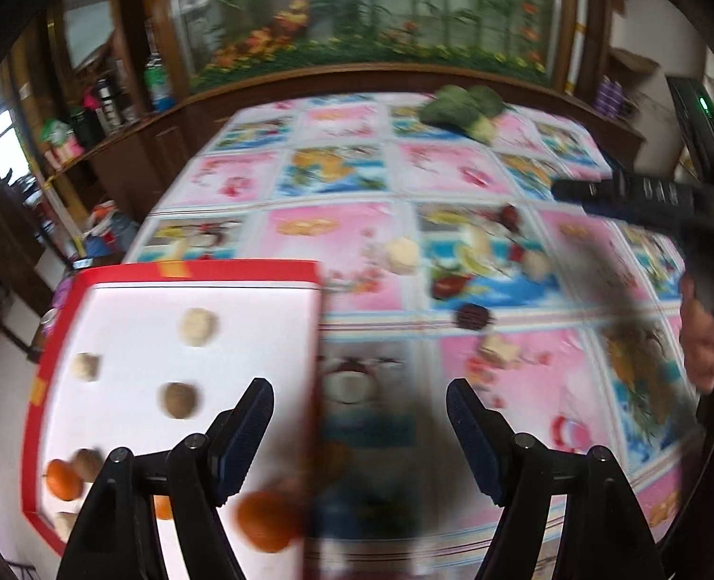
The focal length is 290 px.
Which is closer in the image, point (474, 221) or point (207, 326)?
point (207, 326)

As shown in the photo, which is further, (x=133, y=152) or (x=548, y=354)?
(x=133, y=152)

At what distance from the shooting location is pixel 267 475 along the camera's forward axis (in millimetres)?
135

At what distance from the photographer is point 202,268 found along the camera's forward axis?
0.668 feet

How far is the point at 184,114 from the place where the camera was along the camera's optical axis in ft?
3.311

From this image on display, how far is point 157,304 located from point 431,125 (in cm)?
46.6

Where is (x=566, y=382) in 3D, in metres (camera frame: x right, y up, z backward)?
(0.150, -0.064, -0.161)

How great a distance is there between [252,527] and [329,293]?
0.166m

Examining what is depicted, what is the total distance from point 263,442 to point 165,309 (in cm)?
14.0

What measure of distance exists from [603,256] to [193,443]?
14.67 inches

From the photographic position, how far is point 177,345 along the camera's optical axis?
18.4cm

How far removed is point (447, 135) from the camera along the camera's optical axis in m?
0.395

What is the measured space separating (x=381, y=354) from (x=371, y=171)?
0.228 meters

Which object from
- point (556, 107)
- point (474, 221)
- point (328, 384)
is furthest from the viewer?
point (556, 107)

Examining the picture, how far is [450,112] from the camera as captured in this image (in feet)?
1.231

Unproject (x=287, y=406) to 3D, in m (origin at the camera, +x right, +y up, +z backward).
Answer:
(-0.043, -0.070, -0.162)

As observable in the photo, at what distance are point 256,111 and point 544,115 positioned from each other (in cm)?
60.9

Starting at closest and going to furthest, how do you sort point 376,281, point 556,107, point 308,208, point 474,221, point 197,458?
point 197,458 < point 376,281 < point 474,221 < point 308,208 < point 556,107

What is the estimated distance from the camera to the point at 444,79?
3.180 ft

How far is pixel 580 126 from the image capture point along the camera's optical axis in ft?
1.442

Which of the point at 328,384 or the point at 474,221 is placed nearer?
the point at 328,384

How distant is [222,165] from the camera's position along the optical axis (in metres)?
0.360

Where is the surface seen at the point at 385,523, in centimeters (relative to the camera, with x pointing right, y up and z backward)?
(1.5, -12.7, -12.0)
